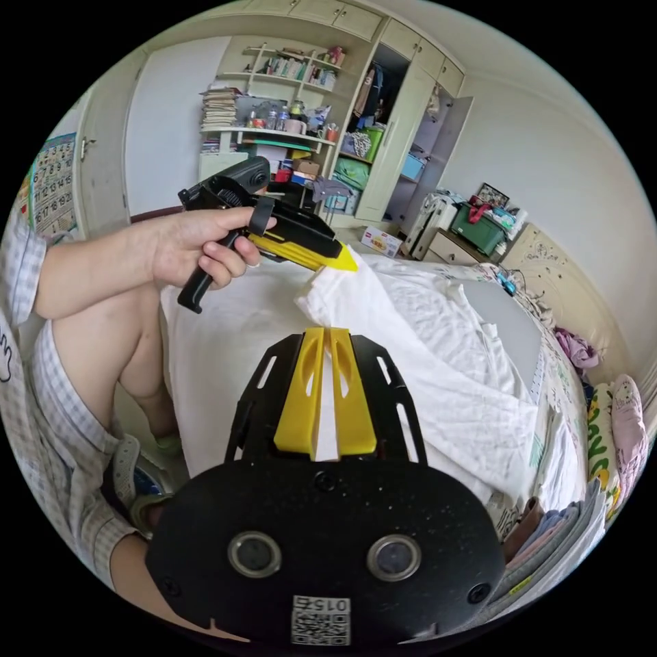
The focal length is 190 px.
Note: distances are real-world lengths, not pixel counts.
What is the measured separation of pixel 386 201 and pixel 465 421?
2.659 m

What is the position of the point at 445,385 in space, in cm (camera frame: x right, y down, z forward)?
(16.5, 7.5, 23.6)

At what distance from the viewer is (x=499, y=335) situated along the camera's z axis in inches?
15.90

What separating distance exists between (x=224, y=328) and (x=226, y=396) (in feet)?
0.265

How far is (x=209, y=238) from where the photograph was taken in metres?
0.139

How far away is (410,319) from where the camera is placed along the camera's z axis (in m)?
0.316

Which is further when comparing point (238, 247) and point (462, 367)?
point (462, 367)

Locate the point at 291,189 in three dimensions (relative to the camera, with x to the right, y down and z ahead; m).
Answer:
(-0.410, -1.614, 1.820)

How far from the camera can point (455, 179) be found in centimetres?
155.7

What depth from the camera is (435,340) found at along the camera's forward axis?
0.300 metres

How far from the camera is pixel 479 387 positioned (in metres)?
0.255

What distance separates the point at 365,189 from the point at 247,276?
231.7cm

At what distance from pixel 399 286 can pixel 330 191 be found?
1.389 meters

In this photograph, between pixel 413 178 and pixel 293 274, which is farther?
pixel 413 178

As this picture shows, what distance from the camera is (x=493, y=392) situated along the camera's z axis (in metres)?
0.255

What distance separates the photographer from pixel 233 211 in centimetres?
13.4

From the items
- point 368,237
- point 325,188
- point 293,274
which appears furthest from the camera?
point 368,237

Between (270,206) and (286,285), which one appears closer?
(270,206)

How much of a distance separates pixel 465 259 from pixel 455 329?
5.159ft

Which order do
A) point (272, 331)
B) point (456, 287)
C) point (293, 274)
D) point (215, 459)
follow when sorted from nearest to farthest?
point (215, 459) → point (272, 331) → point (293, 274) → point (456, 287)

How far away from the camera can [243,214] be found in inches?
5.36

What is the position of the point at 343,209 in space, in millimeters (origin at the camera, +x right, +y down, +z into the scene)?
(196, -1514, 2117)

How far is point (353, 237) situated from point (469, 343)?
2033 millimetres
